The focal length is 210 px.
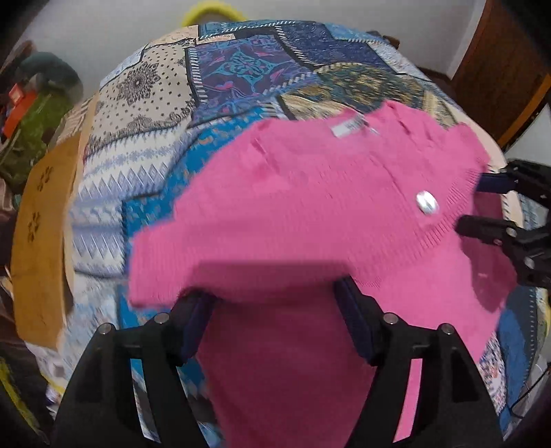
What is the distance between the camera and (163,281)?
0.102 m

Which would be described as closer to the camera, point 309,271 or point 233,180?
point 309,271

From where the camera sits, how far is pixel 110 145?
249 millimetres

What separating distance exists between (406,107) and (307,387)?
268mm

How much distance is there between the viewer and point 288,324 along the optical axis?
106 millimetres

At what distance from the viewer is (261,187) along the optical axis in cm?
14.0

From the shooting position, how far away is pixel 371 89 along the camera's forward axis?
7.84 inches

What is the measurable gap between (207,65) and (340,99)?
0.269 m

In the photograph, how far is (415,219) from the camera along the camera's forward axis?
117 mm

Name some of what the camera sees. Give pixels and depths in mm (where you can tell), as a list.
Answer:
- white label (348, 129): 160 mm
- patchwork bedspread (155, 138): 279 mm
- wooden door (499, 69)
- pink knit garment (310, 214): 121 mm
- silver button (426, 202)

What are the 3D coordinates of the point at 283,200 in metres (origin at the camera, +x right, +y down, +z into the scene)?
(0.004, -0.013, 0.128)

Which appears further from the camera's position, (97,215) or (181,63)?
(181,63)

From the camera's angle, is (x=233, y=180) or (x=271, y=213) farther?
(x=233, y=180)

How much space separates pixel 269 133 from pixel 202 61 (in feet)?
0.971

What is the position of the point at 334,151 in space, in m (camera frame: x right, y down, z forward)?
(0.043, -0.053, 0.148)

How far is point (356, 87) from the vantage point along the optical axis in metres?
0.201

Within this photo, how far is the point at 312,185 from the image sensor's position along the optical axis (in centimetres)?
13.2

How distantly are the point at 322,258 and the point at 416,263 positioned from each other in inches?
2.68
